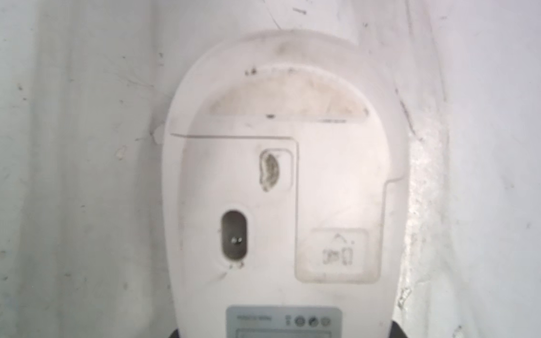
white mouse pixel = (283,215)
